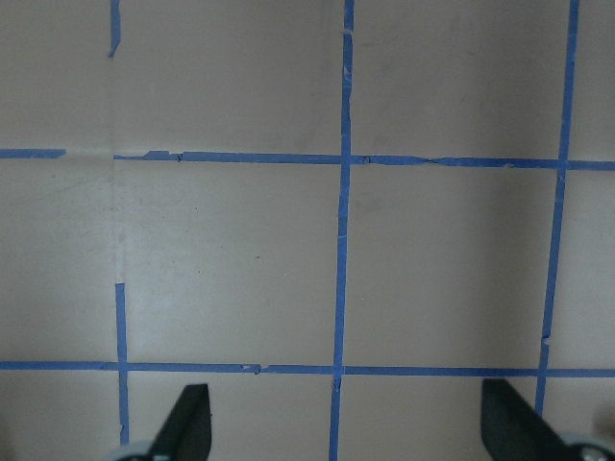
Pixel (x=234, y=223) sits 491 millimeters from the camera.
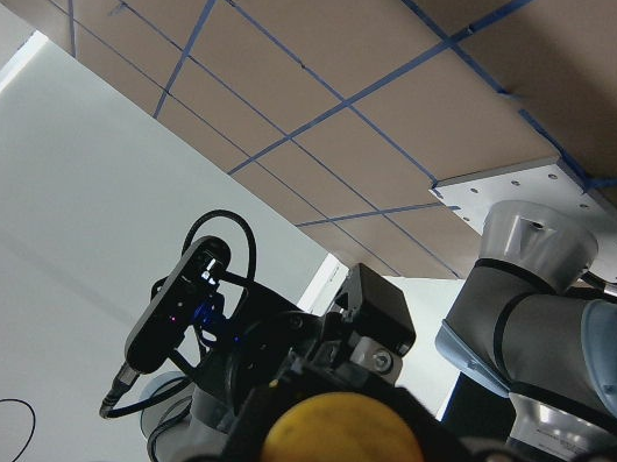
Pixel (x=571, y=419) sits 551 millimeters from the camera.
